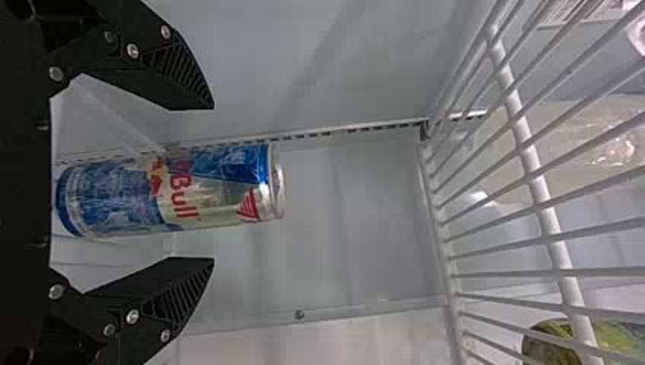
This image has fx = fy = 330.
If you measured from the camera, would pixel [273, 206] or pixel [254, 292] be closer?
Options: pixel [254, 292] | pixel [273, 206]

pixel [273, 206]

Estimate the distance between the camera and pixel [431, 263].
Options: 0.36 m | 0.73 m

0.36 m

what is distance of pixel [326, 134] to the camera
Options: 0.14 m | 0.59 m | 0.36 m | 0.22 m

0.36 m

Length of the straight line joining pixel [429, 116] and pixel [273, 206]?
Options: 0.22 m | 0.76 m | 0.40 m

0.22 m

how far away is pixel [548, 221] from the camera in this shot
Options: 0.11 m | 0.17 m | 0.27 m

0.17 m

Guess how far pixel [107, 90] is from the lens.
Options: 0.07 m | 0.13 m | 0.25 m | 0.47 m

0.25 m

